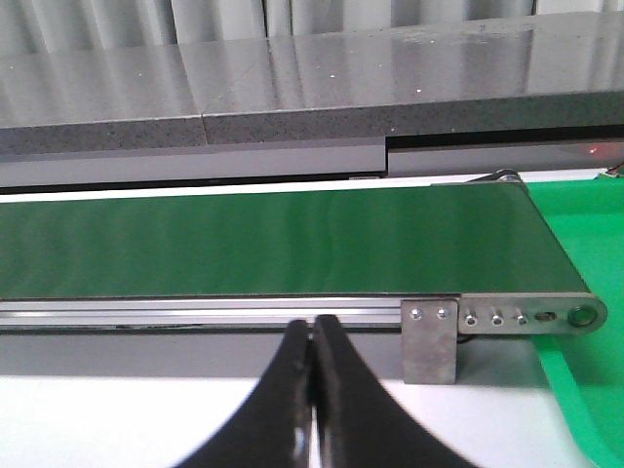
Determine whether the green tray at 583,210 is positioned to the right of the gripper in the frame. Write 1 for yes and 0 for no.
1
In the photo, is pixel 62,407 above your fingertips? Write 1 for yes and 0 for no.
0.
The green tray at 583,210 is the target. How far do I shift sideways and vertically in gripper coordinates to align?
Move the gripper 10.3 in right and 3.1 in down.
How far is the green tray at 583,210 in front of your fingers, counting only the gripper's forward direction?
About 13.2 in, forward only.
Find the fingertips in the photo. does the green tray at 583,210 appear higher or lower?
In the photo, the green tray at 583,210 appears higher than the fingertips.
